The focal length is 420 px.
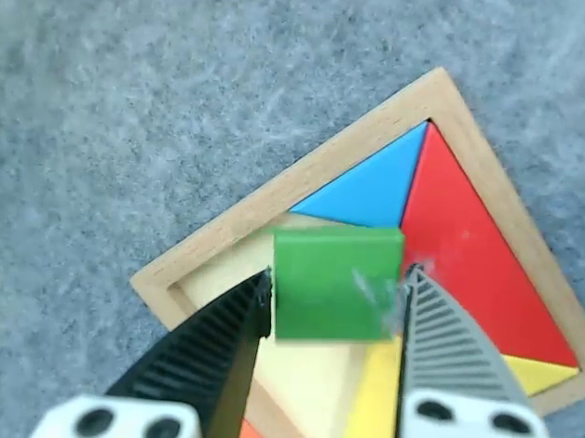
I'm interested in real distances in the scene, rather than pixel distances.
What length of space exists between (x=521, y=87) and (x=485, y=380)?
8.5 centimetres

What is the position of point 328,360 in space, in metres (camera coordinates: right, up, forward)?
(0.013, -0.052, 0.154)

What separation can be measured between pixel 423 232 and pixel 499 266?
0.085ft

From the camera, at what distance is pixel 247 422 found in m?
0.16

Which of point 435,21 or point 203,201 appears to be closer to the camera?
point 435,21

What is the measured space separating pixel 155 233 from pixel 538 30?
134 millimetres

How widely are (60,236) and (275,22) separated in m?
0.10

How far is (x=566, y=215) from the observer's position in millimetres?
132

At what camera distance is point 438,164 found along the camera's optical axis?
12.2 cm

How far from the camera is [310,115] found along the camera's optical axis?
13.1 cm

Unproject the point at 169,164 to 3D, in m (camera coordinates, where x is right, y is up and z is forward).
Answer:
(-0.041, 0.018, 0.140)

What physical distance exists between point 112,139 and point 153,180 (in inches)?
0.72

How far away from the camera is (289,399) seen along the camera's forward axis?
160 millimetres

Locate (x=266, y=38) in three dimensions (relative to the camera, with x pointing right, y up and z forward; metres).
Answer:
(-0.008, 0.053, 0.125)

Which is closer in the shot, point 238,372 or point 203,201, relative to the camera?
point 238,372

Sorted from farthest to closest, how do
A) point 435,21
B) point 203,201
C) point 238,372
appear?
1. point 203,201
2. point 435,21
3. point 238,372

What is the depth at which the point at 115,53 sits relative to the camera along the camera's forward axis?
0.13 m

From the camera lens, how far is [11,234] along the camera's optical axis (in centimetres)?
15.3

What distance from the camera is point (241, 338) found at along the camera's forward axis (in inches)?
4.01

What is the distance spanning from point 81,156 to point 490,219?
132 mm

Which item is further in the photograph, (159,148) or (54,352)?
(54,352)

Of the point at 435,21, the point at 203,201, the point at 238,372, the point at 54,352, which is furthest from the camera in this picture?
the point at 54,352

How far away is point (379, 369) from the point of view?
144 mm
